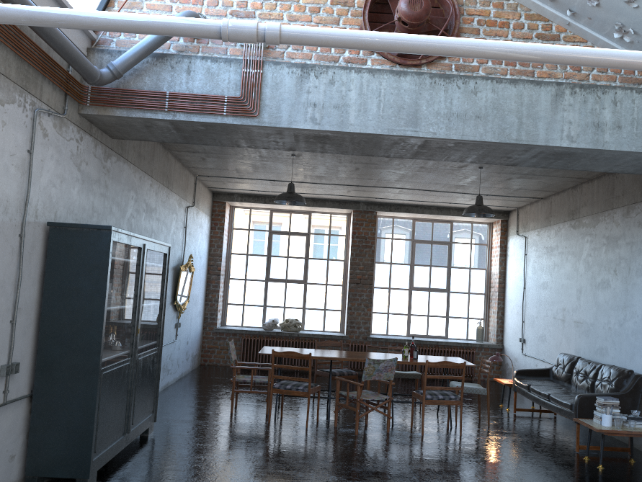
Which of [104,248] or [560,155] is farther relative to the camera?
[560,155]

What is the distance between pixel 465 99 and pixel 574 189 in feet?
17.8

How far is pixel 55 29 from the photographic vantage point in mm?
5054

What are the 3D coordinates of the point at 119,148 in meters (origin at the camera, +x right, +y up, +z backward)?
(-2.41, 1.11, -7.72)

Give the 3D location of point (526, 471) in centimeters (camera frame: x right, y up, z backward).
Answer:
(224, -252, -694)

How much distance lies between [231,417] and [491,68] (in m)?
5.71

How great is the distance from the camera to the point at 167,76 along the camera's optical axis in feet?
20.9

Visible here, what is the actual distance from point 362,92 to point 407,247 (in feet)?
30.7

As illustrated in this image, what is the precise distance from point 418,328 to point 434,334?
41cm

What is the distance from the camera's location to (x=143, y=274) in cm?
688

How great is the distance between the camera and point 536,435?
883 centimetres

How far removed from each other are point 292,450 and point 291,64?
13.9 feet

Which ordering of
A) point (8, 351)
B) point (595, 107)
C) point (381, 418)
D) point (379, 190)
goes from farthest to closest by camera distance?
point (379, 190) > point (381, 418) > point (595, 107) > point (8, 351)

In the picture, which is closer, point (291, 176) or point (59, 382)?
point (59, 382)

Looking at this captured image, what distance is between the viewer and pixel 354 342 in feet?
47.5

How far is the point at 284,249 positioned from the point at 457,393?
706 centimetres

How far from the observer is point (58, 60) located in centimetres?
580

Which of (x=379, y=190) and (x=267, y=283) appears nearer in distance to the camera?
(x=379, y=190)

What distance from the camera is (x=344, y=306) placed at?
15207mm

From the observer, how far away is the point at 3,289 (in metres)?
5.07

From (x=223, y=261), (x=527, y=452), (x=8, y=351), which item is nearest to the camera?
(x=8, y=351)

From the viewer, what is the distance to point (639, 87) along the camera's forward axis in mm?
6531

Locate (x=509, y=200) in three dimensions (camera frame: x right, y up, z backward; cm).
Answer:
(388, 83, -1308)
